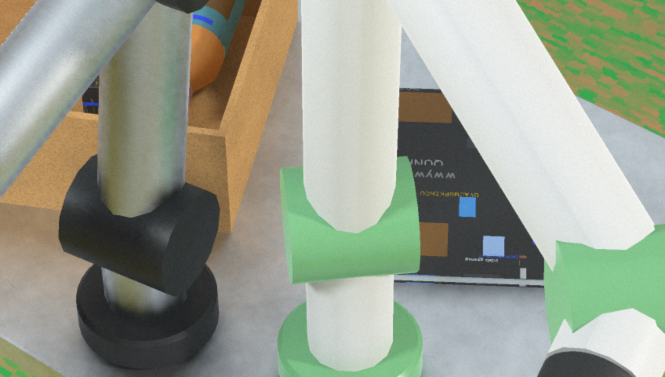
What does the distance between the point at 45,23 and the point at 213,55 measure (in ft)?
1.40

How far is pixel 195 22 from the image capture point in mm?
2111

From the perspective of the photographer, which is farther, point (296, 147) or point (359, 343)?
point (296, 147)

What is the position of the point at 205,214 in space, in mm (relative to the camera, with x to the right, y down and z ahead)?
(-106, 22, 1881)

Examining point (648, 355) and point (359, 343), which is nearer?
point (648, 355)

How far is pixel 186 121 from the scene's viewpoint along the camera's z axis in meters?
1.83

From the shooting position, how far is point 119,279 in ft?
6.22

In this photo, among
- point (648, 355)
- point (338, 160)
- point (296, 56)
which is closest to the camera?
point (648, 355)

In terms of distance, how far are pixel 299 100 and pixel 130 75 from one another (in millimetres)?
425

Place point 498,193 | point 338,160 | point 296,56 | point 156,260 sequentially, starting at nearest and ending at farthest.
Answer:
point 338,160, point 156,260, point 498,193, point 296,56

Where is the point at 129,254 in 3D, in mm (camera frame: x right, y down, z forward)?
(-165, 54, 1851)

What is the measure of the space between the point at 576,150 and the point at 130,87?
0.46 meters

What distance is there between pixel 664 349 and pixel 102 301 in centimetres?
66.2

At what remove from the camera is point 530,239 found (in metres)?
2.02

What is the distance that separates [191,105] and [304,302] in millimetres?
306

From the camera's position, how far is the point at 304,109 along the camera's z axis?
1693 mm

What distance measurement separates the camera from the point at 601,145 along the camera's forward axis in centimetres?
145.5

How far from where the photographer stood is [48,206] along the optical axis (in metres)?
2.07

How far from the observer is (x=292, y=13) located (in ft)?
7.29

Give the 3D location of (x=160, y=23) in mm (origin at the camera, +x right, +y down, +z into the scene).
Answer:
(-132, -127, 1740)

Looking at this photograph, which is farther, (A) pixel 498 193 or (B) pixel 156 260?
(A) pixel 498 193

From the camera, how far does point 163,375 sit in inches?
76.04

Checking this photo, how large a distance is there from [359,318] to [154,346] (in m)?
0.19
